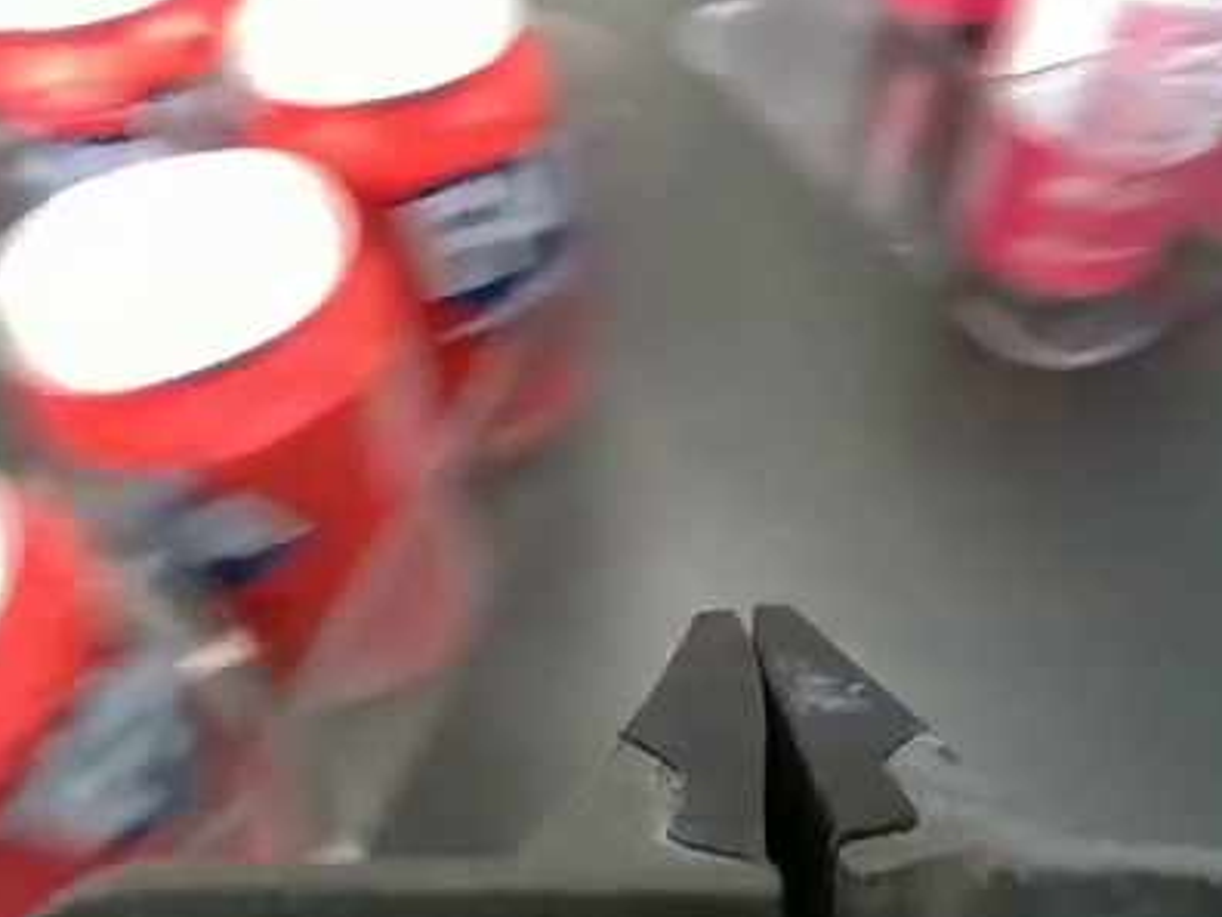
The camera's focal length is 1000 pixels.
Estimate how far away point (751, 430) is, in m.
0.301
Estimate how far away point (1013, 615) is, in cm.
26.3
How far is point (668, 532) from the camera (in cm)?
28.1
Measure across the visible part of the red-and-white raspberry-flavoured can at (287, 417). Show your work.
Actual size ≈ 6.3 cm
Endpoints: (87, 472), (426, 380)
Size in the image = √((426 − 87)² + (472 − 380)²) = 351 px
